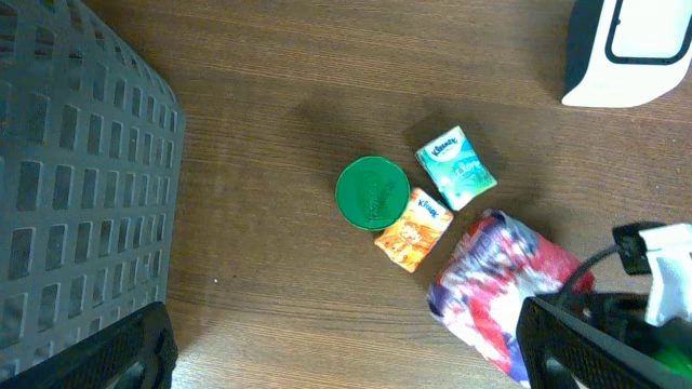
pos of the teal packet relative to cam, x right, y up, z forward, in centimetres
(10.3, 3.8, 36.1)
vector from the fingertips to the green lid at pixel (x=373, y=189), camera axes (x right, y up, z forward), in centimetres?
(2.3, 3.9, 21.5)
